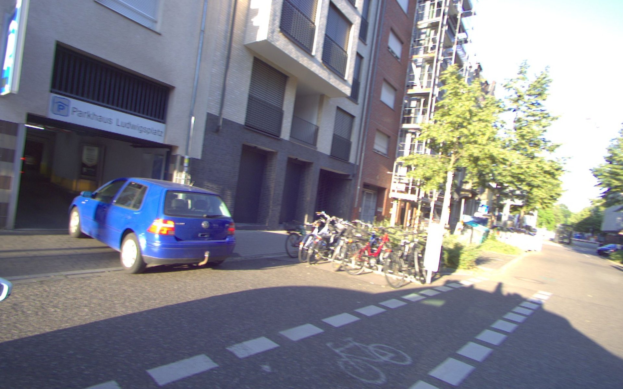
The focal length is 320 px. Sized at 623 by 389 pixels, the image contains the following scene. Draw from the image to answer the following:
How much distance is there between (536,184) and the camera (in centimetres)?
1778

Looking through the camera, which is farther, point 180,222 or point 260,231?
point 260,231

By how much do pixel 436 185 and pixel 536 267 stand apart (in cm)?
697

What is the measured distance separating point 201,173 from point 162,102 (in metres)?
2.54

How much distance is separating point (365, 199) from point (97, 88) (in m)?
14.1

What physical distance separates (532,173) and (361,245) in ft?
48.4

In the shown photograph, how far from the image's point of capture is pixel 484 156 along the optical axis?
397 inches

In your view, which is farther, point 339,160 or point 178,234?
point 339,160

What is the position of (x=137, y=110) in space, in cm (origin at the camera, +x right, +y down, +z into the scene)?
(-438, -223, 798)

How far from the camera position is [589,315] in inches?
242

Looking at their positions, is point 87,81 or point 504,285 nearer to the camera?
point 87,81

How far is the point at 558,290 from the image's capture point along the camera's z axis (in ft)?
28.1

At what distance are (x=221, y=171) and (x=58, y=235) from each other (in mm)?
4462

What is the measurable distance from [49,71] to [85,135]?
7.31 feet

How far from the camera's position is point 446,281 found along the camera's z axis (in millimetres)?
7743

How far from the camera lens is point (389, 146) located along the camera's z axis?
1958 centimetres

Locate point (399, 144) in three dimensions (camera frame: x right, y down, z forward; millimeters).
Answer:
(5199, -3389, 19249)

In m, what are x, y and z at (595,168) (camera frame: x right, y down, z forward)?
(23.88, -2.88, 27.09)

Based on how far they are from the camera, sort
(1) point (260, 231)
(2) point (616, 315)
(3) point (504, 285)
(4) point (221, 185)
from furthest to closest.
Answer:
(1) point (260, 231), (4) point (221, 185), (3) point (504, 285), (2) point (616, 315)

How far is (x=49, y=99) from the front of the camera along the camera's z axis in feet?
21.7

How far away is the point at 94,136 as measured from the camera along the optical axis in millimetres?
8377

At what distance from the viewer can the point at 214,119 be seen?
9.57m

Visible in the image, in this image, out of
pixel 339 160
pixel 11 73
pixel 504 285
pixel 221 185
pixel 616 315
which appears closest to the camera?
pixel 11 73
